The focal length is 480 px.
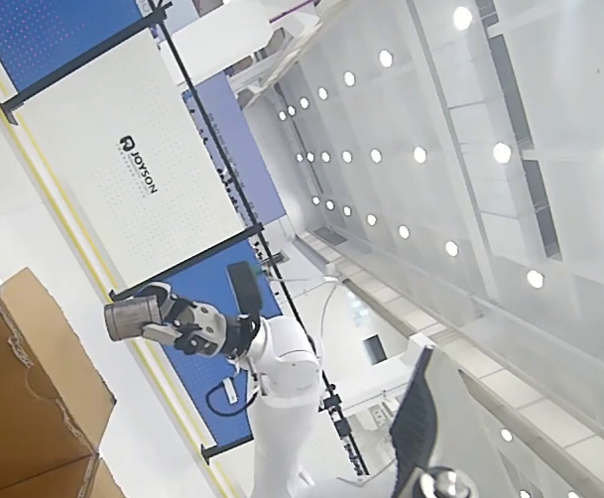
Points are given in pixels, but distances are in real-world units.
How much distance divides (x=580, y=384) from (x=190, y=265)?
18.304ft

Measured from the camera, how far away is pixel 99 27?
2.81 meters

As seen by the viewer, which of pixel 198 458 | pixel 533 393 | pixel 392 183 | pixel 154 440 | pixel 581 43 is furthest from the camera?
pixel 392 183

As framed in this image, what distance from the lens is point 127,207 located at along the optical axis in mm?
3035

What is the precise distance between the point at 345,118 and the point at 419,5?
2207mm

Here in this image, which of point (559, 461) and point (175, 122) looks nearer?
point (175, 122)

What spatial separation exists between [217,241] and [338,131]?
6046 millimetres

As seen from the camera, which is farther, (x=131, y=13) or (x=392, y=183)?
(x=392, y=183)

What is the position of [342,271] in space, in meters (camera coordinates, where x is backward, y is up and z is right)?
(-8.420, -0.388, 0.671)

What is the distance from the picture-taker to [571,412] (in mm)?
6551

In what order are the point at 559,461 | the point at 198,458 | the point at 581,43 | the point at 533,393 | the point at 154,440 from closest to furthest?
the point at 154,440 < the point at 198,458 < the point at 581,43 < the point at 559,461 < the point at 533,393

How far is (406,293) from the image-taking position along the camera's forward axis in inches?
347.85

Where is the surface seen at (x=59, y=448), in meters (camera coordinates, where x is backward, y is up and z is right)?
(-0.495, -0.234, -0.284)

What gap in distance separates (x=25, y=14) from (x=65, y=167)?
0.88 meters

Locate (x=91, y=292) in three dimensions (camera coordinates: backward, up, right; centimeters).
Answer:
(-289.4, -25.5, -134.1)

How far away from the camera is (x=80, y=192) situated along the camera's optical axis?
2968 millimetres

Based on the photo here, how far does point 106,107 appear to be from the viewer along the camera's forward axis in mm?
2891

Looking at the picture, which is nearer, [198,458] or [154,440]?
[154,440]

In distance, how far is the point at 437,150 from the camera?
748.3 cm

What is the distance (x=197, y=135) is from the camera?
3.02m

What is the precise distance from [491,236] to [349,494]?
693.8 cm

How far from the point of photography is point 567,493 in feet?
19.48

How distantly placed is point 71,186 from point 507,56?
5.10m
